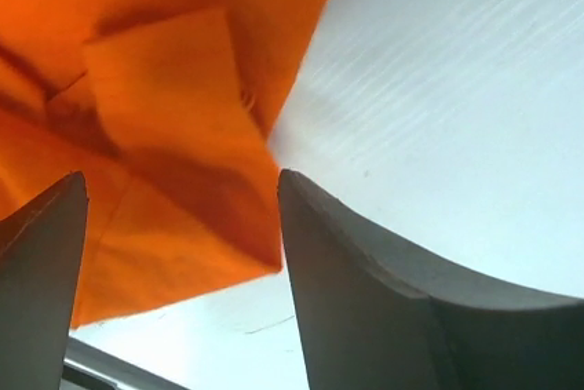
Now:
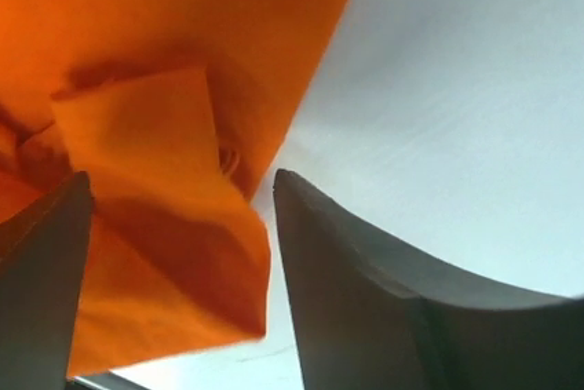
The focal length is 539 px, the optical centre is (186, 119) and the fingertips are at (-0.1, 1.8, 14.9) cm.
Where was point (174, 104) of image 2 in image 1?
[195, 50]
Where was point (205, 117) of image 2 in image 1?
[225, 62]
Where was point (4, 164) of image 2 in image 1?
[35, 119]
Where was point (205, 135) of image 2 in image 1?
[224, 81]
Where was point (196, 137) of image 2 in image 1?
[214, 83]
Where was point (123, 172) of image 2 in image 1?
[147, 120]
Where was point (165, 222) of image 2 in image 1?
[188, 165]
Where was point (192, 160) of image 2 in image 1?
[210, 106]
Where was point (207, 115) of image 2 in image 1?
[226, 59]
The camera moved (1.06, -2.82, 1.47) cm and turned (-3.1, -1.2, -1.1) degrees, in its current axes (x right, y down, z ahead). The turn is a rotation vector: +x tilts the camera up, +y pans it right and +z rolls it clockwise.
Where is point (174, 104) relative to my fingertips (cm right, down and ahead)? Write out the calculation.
Match in image 1: (195, 50)
Lens distortion: small
Corrected for the turn = (195, 50) rotated by (3.1, 1.2, 1.1) degrees = (208, 20)
Parallax in y = 20 - 104 = -84 px
Pixels from centre = 20 - 119 = -99 px
Depth = (focal length * move down - pixels from centre * move ahead) / parallax = (539 * (-2.82) - (-99) * 1.47) / (-84) = (-1519.98 - (-145.53)) / (-84) = -1374.45 / (-84) = 16.4 cm
Right of the camera = (x - centre x) * depth / focal length = (174 - 186) * 16.4 / 539 = -0.4 cm
Down from the camera = (y - centre y) * depth / focal length = (104 - 119) * 16.4 / 539 = -0.5 cm
From the fingertips = (right, down, depth) - fingertips = (-0.4, -0.5, 16.4) - (-0.1, 1.8, 14.9) = (-0.3, -2.3, 1.5) cm
Would the fingertips close on that exact spot? no
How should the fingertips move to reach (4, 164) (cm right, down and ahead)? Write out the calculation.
Match in image 1: (35, 119)
Lens distortion: small
Corrected for the turn = (35, 119) rotated by (3.1, 1.2, 1.1) degrees = (47, 87)
Parallax in y = 87 - 164 = -77 px
Pixels from centre = 87 - 119 = -32 px
Depth = (focal length * move down - pixels from centre * move ahead) / parallax = (539 * (-2.82) - (-32) * 1.47) / (-77) = (-1519.98 - (-47.04)) / (-77) = -1472.94 / (-77) = 19.1 cm
Right of the camera = (x - centre x) * depth / focal length = (4 - 186) * 19.1 / 539 = -6.4 cm
Down from the camera = (y - centre y) * depth / focal length = (164 - 119) * 19.1 / 539 = 1.6 cm
From the fingertips = (right, down, depth) - fingertips = (-6.4, 1.6, 19.1) - (-0.1, 1.8, 14.9) = (-6.3, -0.2, 4.2) cm
Would the fingertips close on that exact spot? no
